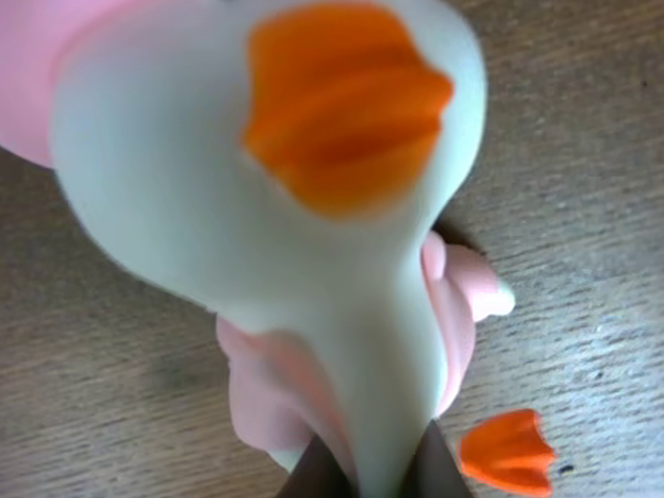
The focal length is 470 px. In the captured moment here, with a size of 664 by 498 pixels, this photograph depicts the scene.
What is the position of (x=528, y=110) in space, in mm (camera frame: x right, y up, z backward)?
(40, 28, -92)

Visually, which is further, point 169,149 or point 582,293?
point 582,293

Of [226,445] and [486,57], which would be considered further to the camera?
[226,445]

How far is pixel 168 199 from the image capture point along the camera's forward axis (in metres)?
0.072

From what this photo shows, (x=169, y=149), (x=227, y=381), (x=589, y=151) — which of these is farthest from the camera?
(x=227, y=381)

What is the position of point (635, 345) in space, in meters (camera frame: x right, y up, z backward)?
(0.075, -0.024, -0.110)

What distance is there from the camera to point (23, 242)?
10.6 centimetres

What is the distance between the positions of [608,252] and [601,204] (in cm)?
1.2

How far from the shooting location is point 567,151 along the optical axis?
0.309ft

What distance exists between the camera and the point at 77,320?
11.3cm

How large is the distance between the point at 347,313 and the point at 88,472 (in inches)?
3.83

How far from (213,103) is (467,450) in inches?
4.06

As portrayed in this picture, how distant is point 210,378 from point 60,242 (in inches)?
1.80

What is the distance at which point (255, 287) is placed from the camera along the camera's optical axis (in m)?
0.077

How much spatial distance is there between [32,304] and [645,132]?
0.140 meters

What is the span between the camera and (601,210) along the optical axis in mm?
98

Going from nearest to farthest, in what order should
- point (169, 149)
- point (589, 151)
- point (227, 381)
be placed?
point (169, 149)
point (589, 151)
point (227, 381)

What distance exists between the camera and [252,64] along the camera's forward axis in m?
0.072

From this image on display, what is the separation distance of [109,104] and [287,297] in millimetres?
39

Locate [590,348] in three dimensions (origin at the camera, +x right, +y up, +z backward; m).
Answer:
(0.064, -0.024, -0.110)

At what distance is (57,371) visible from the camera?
0.386 ft

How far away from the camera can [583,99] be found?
91 millimetres

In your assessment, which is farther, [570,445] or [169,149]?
[570,445]
